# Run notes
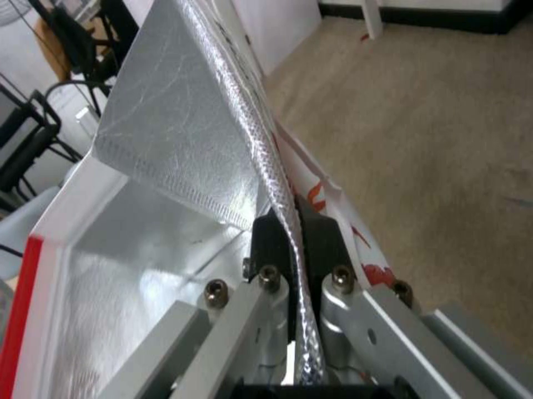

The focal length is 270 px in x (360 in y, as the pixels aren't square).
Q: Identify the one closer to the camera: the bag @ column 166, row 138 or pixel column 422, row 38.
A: bag @ column 166, row 138
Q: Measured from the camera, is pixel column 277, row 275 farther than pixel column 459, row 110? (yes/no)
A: No.
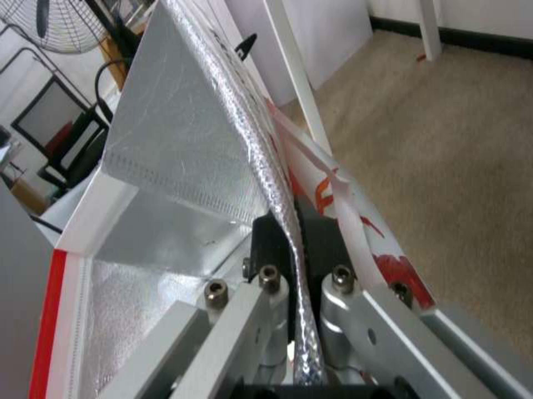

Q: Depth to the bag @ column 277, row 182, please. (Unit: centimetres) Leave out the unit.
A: 11.0
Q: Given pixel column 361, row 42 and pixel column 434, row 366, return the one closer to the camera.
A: pixel column 434, row 366
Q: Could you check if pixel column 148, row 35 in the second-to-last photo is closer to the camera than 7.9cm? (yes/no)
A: No.
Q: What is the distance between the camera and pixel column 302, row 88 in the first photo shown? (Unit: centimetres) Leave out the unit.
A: 122.2
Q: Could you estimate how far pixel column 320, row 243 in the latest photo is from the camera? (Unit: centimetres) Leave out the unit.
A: 10.6
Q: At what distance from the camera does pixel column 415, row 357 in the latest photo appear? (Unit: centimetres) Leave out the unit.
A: 6.3
